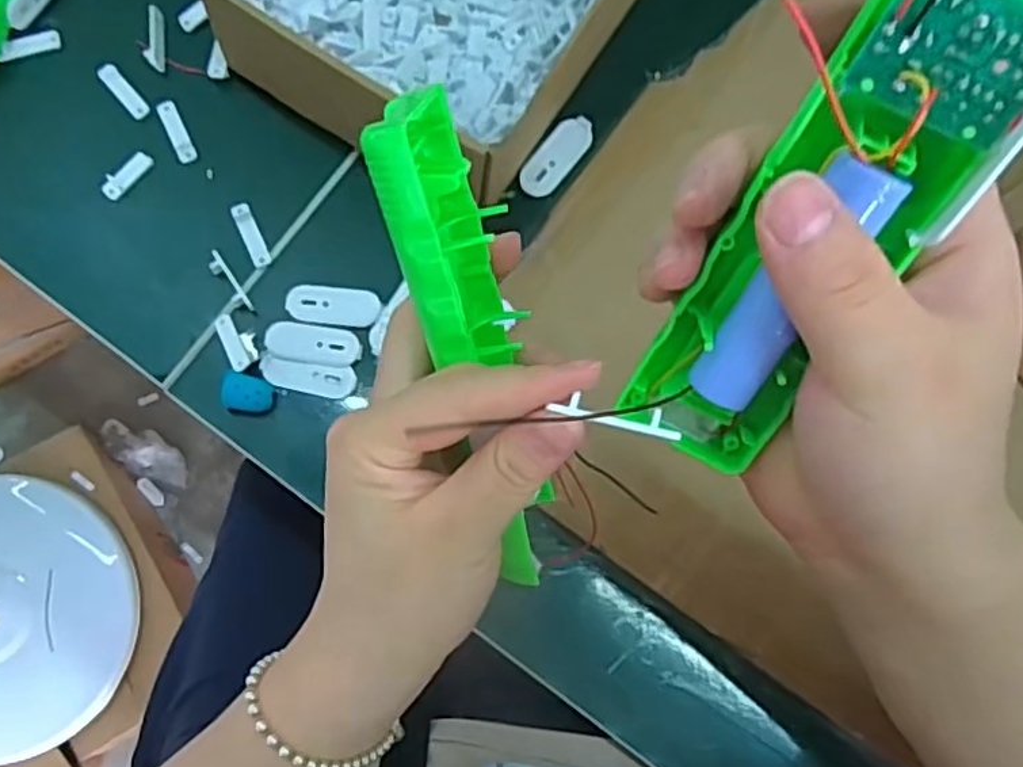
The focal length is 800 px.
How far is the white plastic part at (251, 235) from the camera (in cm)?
42.4
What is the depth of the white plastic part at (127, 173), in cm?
43.2
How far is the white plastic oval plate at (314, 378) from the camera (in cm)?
41.5
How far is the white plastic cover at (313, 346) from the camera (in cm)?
41.3
